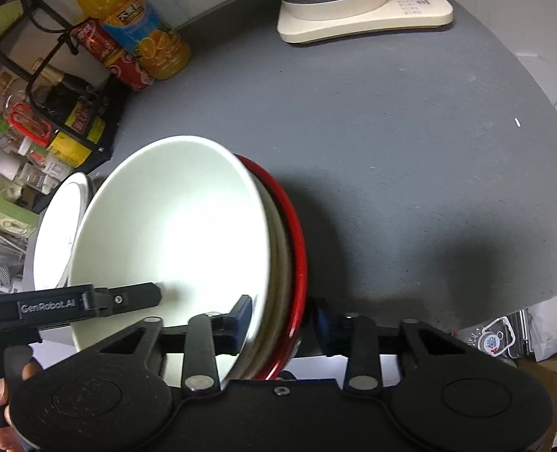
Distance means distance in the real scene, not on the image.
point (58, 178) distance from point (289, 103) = 46.0 centimetres
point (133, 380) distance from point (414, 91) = 29.5 centimetres
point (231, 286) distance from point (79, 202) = 29.0 centimetres
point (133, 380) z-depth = 5.1 centimetres
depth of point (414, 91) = 22.8 centimetres
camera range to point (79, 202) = 31.4 centimetres
